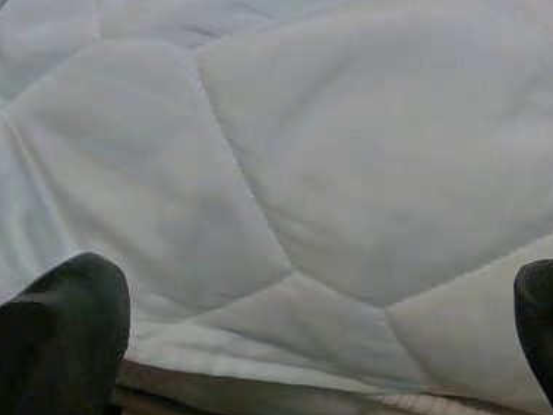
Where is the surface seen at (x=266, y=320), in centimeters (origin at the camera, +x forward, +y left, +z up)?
(22.2, 0.4, -4.3)

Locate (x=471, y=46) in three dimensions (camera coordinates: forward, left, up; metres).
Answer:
(0.203, -0.066, 0.055)

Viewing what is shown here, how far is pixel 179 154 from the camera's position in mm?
212

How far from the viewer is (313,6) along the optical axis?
8.50 inches

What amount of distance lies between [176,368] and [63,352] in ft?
0.530

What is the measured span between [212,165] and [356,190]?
0.051m

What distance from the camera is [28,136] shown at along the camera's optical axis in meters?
0.221

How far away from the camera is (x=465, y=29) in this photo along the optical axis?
206mm

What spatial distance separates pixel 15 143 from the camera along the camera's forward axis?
0.221m

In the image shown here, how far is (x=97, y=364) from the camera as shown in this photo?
8.5 cm

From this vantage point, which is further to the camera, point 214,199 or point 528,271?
point 214,199

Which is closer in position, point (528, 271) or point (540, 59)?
point (528, 271)

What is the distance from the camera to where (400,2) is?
0.697 feet

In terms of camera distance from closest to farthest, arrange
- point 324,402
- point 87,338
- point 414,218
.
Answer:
point 87,338 → point 414,218 → point 324,402

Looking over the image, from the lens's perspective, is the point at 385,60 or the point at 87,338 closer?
the point at 87,338

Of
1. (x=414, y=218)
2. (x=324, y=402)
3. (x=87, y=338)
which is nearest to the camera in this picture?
(x=87, y=338)

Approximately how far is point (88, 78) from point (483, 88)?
0.140m

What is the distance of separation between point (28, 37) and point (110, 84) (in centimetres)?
3.9

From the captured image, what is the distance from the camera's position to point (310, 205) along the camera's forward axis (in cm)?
20.5

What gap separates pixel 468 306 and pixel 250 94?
105mm

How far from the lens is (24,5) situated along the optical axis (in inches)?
9.10

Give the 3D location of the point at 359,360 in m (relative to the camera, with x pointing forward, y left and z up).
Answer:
(0.225, -0.031, -0.058)

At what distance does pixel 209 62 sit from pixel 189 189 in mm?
46
